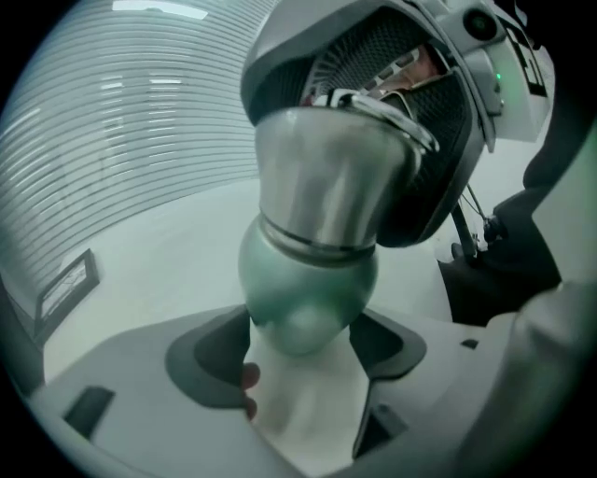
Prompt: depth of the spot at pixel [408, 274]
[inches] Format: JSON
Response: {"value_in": 7.0}

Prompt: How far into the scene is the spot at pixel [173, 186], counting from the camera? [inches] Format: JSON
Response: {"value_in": 11.3}

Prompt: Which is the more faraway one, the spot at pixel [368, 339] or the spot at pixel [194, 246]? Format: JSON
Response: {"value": "spot at pixel [194, 246]"}

